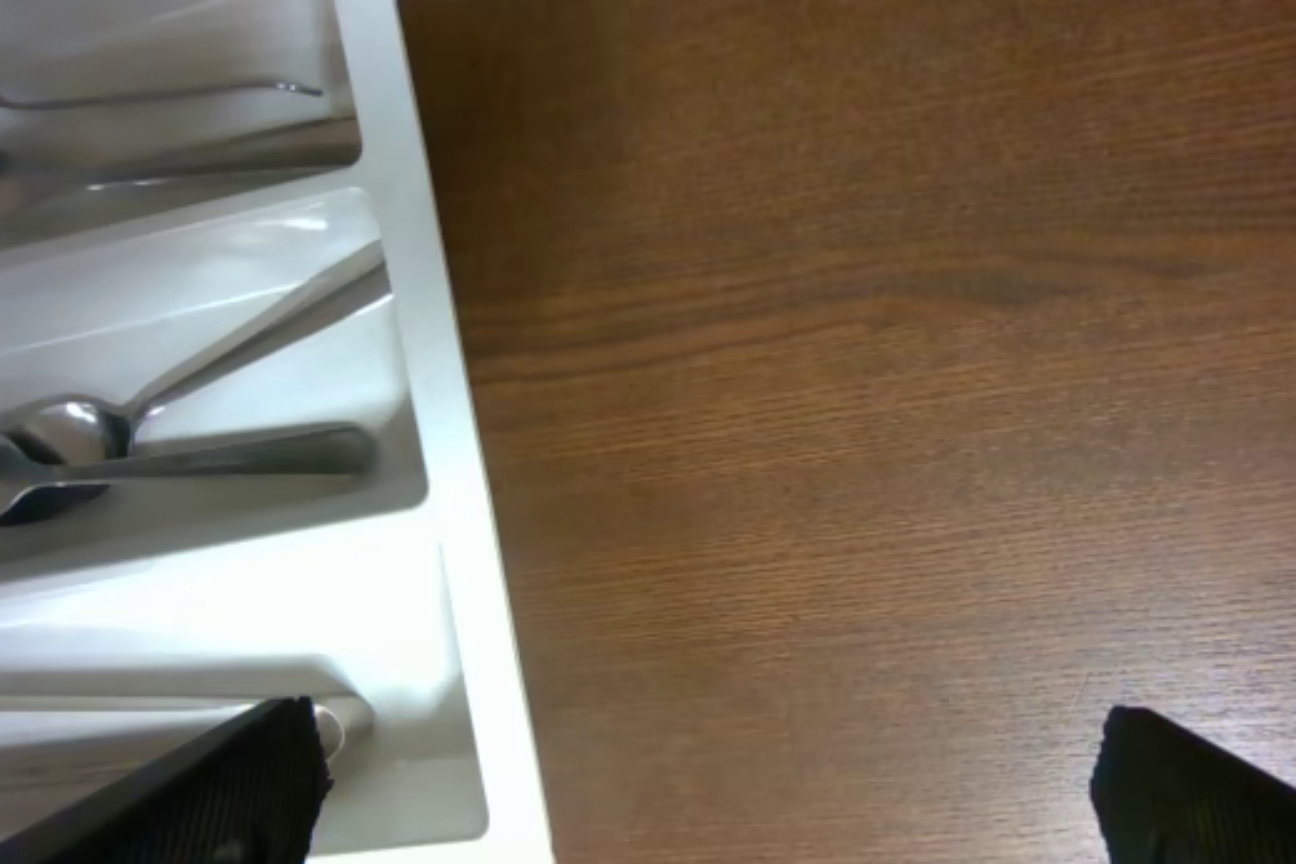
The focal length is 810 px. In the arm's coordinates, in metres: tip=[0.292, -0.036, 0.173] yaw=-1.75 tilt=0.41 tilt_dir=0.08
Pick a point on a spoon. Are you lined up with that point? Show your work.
Spoon: at (1, 475)
Going straight down, the gripper lands at: (764, 532)
Gap right in the image ~ -0.287 m
Gap up in the image ~ 0.014 m
Image right, in the arm's axes = (cos(yaw), sin(yaw)) = (cos(-1.75), sin(-1.75)) = (-0.178, -0.984)
Image up, in the arm's axes = (-sin(yaw), cos(yaw)) = (0.984, -0.178)
Move = gap right * image right + gap up * image up = -0.287 * (-0.178, -0.984) + 0.014 * (0.984, -0.178) = (0.065, 0.280) m
New position = tip + move = (0.292, -0.036) + (0.065, 0.280) = (0.357, 0.244) m
Distance to move = sqrt(0.065**2 + 0.280**2) = 0.287 m
Lined up (within 0.02 m)? 0.287 >= 0.02, so no
